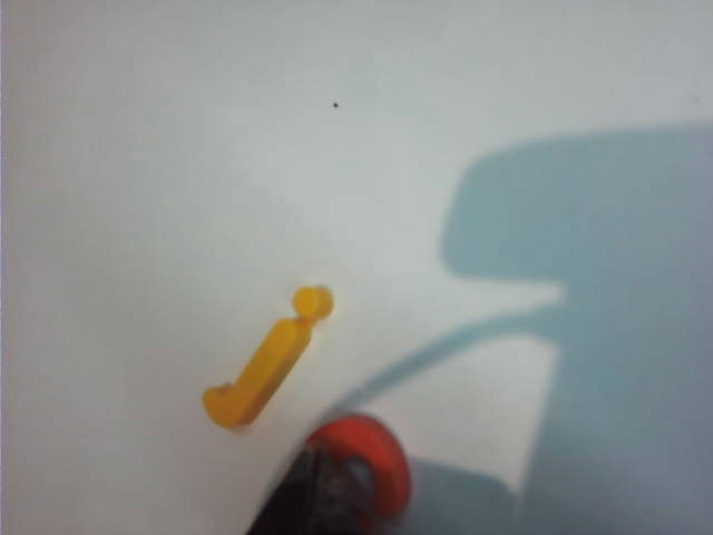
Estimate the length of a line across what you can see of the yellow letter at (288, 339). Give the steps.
True span ≈ 4.1 cm
Endpoints: (214, 422), (331, 293)
Apparent span = √((331 - 214)² + (422 - 293)²) = 174 px
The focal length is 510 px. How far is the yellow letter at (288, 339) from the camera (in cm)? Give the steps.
Depth = focal length × true span / apparent span = 510 × 4.1 / 174 = 12.0 cm
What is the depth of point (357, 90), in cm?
11.3
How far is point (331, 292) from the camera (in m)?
0.111
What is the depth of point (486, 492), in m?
0.089
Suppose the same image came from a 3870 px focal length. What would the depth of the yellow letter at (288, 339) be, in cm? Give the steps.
Depth = focal length × true span / apparent span = 3870 × 4.1 / 174 = 91.2 cm
